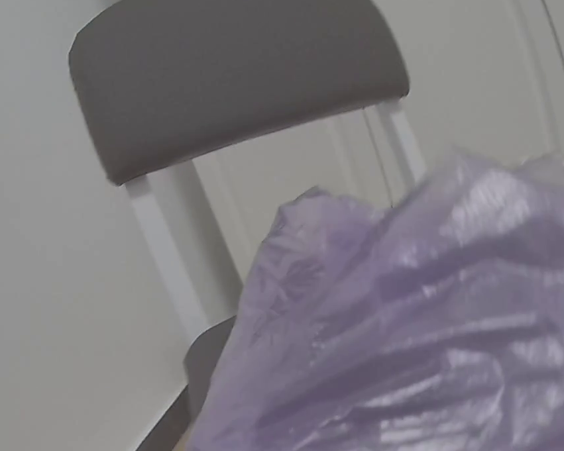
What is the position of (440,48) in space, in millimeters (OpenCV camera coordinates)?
(296, -326, 581)

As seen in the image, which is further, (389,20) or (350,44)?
(389,20)

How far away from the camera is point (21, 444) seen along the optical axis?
41.4 centimetres

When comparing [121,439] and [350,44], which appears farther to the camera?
[121,439]

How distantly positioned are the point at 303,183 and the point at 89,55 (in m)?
0.505

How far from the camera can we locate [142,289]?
80.7cm

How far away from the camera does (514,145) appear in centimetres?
59.2

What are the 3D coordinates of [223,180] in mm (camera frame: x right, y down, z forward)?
(-134, -105, 784)

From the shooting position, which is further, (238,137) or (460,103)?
(460,103)

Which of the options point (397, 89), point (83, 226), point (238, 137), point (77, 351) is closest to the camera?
point (238, 137)

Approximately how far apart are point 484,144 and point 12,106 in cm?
96.0

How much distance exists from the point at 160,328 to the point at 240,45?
2.360 feet

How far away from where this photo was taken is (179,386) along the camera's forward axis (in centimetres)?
82.0

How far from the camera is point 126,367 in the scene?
2.265 ft

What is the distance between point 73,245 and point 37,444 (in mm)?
415

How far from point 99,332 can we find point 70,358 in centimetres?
9.3

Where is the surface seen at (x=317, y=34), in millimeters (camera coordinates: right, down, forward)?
(45, -221, 376)

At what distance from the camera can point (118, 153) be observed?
29.9 centimetres

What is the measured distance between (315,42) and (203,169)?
475mm

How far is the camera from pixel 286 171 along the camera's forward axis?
0.737 meters

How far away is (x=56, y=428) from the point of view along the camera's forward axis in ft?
1.591

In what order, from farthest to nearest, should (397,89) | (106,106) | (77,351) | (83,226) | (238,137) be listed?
(83,226) → (77,351) → (397,89) → (238,137) → (106,106)

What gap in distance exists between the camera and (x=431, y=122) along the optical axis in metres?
0.628
